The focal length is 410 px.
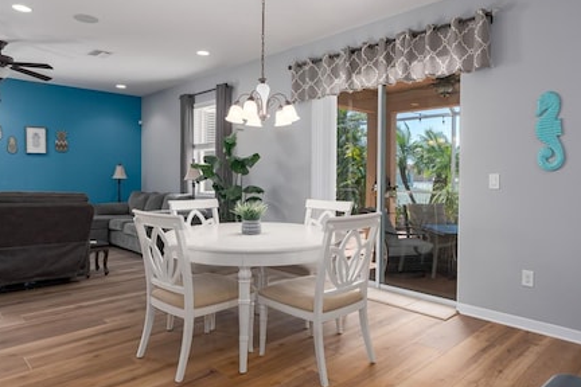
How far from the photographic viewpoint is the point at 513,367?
2.47 m

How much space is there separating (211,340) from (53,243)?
227 cm

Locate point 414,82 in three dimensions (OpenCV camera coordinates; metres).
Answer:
(1.16, -1.04, 3.81)

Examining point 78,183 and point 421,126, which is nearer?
point 421,126

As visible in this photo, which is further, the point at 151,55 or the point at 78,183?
the point at 78,183

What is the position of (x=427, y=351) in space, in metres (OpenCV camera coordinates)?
(0.88, 1.01, 2.69)

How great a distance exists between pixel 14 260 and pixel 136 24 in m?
2.57

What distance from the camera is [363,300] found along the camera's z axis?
8.19 ft

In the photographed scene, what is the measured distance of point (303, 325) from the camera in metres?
3.16

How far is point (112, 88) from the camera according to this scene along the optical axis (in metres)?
7.24

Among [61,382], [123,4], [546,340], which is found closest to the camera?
[61,382]

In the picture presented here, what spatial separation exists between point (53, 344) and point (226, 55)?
374 centimetres

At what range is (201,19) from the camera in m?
3.96

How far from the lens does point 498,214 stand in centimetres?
321

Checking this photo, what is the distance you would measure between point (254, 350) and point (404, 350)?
3.18 ft

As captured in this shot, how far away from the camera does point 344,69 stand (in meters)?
4.12

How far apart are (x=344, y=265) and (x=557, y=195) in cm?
170

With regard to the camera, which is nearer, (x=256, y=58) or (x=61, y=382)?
(x=61, y=382)

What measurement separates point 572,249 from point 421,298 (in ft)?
4.36

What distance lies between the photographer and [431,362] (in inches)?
99.8

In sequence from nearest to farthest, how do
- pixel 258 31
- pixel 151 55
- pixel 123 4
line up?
pixel 123 4 → pixel 258 31 → pixel 151 55

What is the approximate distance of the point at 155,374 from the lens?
2.37 metres

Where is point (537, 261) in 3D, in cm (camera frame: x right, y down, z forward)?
(180, 49, 302)
